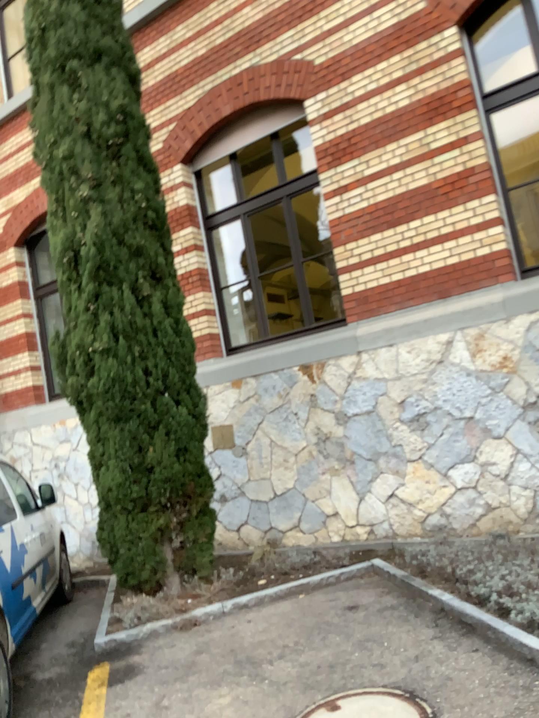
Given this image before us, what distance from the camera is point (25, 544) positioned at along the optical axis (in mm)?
4598

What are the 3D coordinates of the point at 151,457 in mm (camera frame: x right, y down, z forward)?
(-971, 883, 4914)

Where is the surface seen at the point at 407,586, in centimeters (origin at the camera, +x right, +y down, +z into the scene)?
(103, 174, 436)

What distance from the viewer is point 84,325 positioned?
16.3ft

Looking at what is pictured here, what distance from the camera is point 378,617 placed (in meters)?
3.94

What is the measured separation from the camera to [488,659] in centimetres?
305

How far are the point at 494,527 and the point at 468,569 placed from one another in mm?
814

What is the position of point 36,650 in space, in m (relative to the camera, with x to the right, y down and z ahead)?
(-1.74, 2.25, 4.44)

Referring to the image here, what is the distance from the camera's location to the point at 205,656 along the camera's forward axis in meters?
3.89

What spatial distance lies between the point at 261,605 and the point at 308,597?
1.26 feet

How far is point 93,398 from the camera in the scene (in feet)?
16.2

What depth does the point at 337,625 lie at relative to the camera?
3.96 meters

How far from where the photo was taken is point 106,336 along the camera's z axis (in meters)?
4.98

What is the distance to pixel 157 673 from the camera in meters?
3.80
